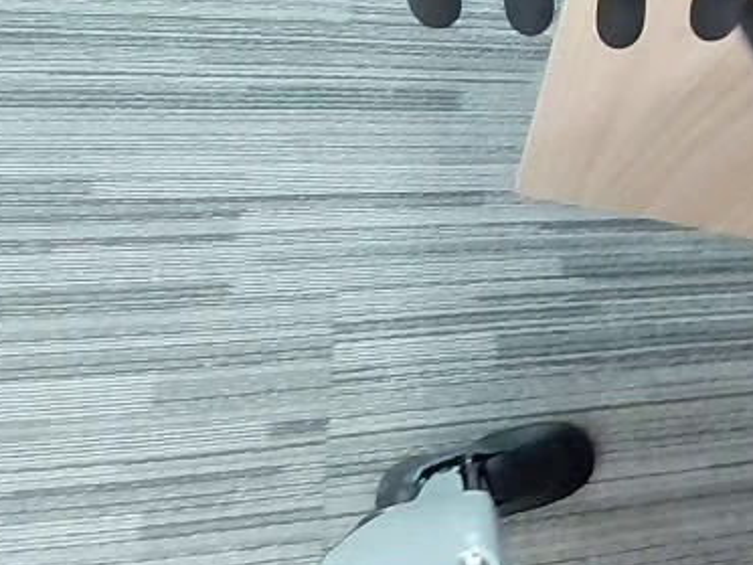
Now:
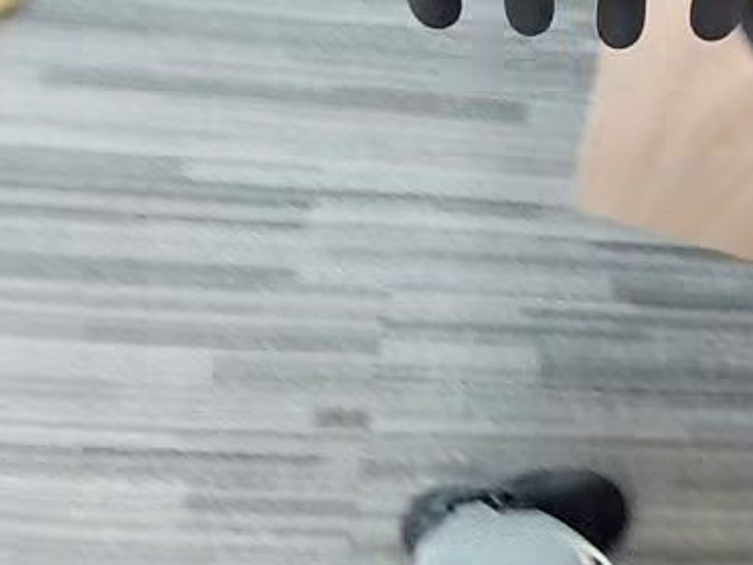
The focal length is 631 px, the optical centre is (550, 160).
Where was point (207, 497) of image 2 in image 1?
[162, 523]
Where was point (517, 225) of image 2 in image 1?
[460, 214]
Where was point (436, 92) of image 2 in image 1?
[362, 85]
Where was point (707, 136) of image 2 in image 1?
[649, 110]
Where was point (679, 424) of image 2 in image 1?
[635, 388]
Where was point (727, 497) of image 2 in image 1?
[685, 450]
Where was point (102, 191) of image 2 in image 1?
out of view
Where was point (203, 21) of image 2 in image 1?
[94, 25]
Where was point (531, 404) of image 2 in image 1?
[492, 387]
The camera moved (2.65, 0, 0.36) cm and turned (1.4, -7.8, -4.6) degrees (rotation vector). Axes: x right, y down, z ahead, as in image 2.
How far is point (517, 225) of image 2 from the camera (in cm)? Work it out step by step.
In image 1: (460, 214)
Lens distortion: small
With the camera's turn undone = (460, 214) rotated by (-1.4, 7.8, 4.6) degrees = (542, 225)
Shift in x = 542 - 517 = 25 px
Pixels from centre = 542 - 550 = -8 px
Depth = (focal length * move right - pixels from centre * move ahead) / shift = (631 * 2.65 - (-8) * 0.36) / 25 = (1672.15 - (-2.88)) / 25 = 1675.03 / 25 = 67.0 cm
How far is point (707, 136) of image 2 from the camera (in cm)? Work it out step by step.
In image 1: (649, 110)
Lens distortion: small
With the camera's turn undone = (649, 110) rotated by (-1.4, 7.8, 4.6) degrees = (742, 136)
Shift in x = 742 - 707 = 35 px
Pixels from centre = 742 - 550 = 192 px
Depth = (focal length * move right - pixels from centre * move ahead) / shift = (631 * 2.65 - 192 * 0.36) / 35 = (1672.15 - 69.12) / 35 = 1603.03 / 35 = 45.8 cm
